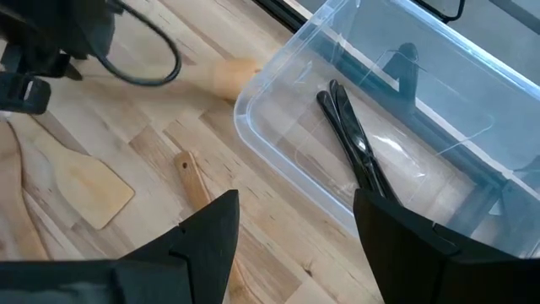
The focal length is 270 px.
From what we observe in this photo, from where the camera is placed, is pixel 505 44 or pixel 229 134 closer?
pixel 229 134

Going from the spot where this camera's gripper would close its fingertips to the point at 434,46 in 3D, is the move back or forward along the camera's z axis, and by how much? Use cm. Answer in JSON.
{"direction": "forward", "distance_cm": 14.2}

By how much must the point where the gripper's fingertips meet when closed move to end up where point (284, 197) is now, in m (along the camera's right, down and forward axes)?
(0.002, 0.039, 0.241)

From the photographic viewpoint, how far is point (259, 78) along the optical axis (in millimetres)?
224

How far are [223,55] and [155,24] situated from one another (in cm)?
11.6

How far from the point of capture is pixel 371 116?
14.55 inches

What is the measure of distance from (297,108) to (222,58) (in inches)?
5.15

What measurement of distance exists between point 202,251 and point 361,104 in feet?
1.143

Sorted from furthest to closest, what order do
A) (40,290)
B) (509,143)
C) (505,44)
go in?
(505,44), (509,143), (40,290)

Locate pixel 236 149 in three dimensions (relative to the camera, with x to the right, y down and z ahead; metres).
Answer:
(-0.051, -0.004, 0.364)

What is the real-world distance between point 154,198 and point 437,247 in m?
0.350

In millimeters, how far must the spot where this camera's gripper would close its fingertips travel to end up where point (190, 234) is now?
52

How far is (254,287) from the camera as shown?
1.076 ft

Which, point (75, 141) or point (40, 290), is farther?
point (75, 141)

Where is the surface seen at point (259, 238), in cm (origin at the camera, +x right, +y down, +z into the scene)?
(-2.0, 10.7, 34.0)

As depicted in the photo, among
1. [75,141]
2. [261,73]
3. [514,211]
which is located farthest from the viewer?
[75,141]

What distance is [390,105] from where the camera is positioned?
365 mm

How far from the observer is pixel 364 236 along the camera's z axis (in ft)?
0.315

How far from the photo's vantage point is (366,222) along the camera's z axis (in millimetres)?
93

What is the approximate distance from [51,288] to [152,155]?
354 millimetres

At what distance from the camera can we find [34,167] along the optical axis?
360mm

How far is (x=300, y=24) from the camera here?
38.6cm

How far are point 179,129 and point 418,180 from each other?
32.3 centimetres

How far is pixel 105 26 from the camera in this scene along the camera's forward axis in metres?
0.258

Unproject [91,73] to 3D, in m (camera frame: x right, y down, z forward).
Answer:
(-0.264, -0.113, 0.388)

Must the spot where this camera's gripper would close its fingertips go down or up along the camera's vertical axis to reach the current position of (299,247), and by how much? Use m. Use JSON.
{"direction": "down", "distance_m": 0.099}
